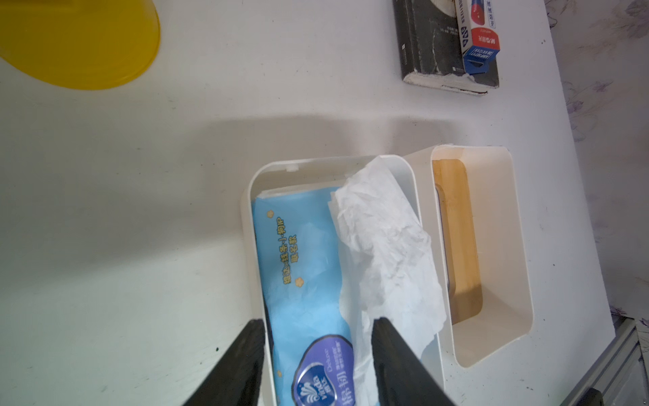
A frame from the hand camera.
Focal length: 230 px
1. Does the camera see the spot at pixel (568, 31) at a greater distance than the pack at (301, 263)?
Yes.
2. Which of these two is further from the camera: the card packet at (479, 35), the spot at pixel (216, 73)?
The card packet at (479, 35).
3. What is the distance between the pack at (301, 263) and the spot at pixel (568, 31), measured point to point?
72.0 cm.
